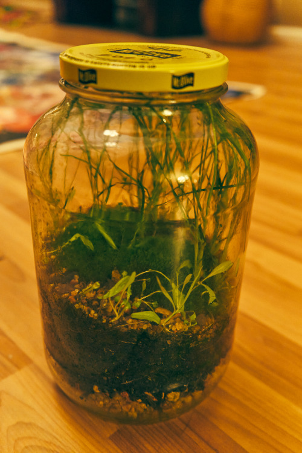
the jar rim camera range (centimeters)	41
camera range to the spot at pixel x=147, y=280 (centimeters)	46
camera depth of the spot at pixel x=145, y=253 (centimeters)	47
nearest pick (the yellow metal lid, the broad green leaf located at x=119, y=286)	yellow metal lid
